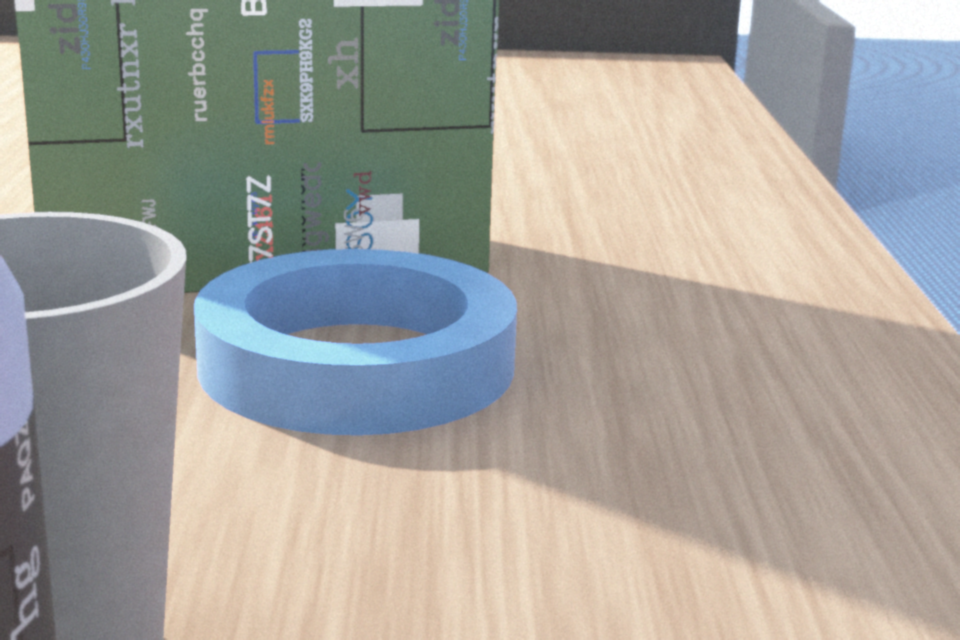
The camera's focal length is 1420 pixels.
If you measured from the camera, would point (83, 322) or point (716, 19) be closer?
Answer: Point (83, 322)
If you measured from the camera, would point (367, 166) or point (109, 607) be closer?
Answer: Point (109, 607)
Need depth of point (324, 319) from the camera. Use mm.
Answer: 526 mm
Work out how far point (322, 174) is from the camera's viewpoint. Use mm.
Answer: 551 mm
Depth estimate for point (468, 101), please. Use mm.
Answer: 556 mm
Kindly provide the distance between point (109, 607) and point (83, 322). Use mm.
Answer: 68 mm
